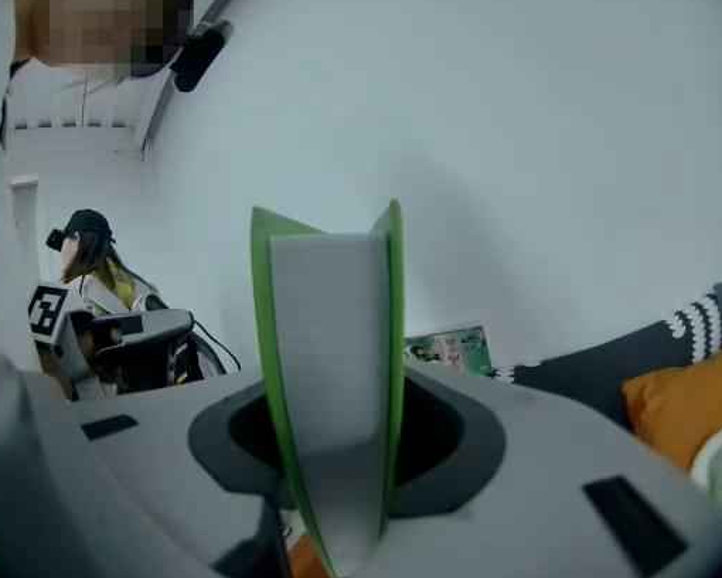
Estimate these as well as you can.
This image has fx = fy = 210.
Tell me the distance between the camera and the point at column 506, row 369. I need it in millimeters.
489 mm.
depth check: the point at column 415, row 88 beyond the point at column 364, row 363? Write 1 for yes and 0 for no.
1
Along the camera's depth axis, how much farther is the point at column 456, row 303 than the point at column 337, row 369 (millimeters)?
450 mm.
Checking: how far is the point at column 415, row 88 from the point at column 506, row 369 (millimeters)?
747 mm.
